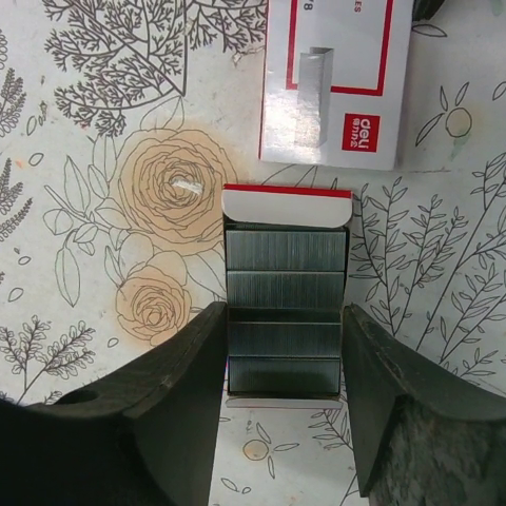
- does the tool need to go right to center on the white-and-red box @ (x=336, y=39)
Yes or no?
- Yes
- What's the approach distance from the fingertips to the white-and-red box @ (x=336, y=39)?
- 40 millimeters
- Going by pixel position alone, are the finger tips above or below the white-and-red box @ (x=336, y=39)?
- Below
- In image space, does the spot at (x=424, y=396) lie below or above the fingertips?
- Below
